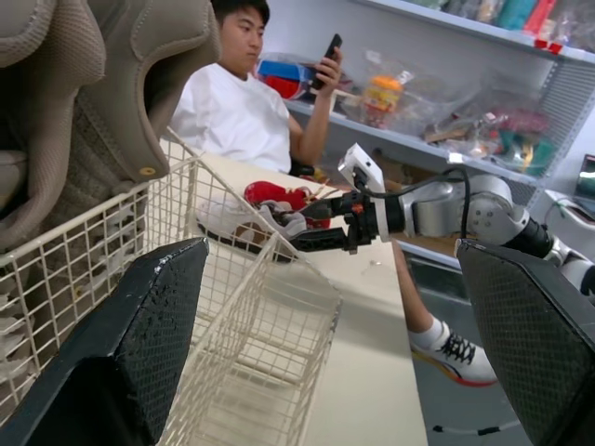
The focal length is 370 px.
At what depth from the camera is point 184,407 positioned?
25.4 centimetres

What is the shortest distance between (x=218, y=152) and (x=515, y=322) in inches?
39.53

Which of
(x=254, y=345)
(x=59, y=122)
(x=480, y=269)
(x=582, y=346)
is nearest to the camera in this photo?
(x=582, y=346)

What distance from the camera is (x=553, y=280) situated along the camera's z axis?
7.0 cm

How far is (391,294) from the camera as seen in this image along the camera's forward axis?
0.514 metres

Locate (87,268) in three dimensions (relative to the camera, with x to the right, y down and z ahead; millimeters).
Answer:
(-123, 27, 211)

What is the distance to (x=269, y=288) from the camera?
1.486ft

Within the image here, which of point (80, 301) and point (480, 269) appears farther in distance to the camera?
point (80, 301)

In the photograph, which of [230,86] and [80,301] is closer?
[80,301]

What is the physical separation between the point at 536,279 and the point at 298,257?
0.770 feet

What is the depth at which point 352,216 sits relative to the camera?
43.6 centimetres

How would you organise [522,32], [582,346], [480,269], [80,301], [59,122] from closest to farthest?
1. [582,346]
2. [480,269]
3. [59,122]
4. [80,301]
5. [522,32]

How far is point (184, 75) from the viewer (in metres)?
0.218

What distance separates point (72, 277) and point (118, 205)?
47 mm

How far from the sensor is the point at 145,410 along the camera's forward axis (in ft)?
0.214

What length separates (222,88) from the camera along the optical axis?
3.427ft

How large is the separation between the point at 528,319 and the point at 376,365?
352 mm

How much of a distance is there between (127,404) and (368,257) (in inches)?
21.45

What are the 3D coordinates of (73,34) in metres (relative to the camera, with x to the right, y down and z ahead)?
(-0.068, -0.056, 0.109)

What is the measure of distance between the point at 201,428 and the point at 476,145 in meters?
1.561

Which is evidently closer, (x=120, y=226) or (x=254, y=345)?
(x=120, y=226)

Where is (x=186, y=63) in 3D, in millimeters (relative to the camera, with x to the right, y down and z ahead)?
(-65, -92, 210)

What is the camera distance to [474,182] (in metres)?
0.415
